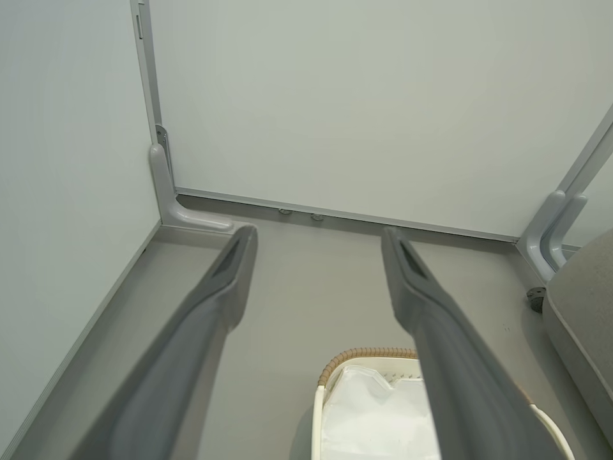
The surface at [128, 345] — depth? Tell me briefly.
The range from the camera to the surface at [128, 345] is 55.0 centimeters.
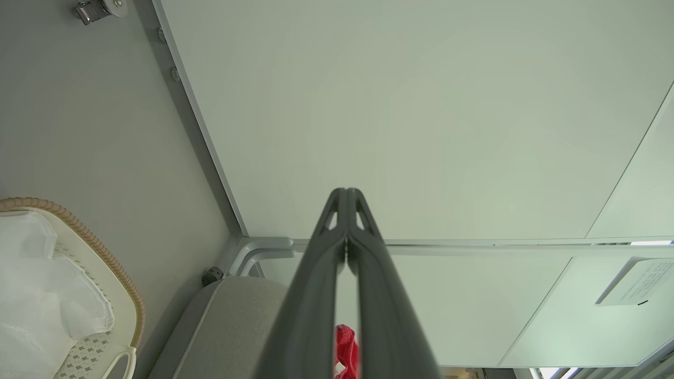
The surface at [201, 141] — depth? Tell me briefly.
The range from the camera to the surface at [201, 141] is 79.6 centimeters.
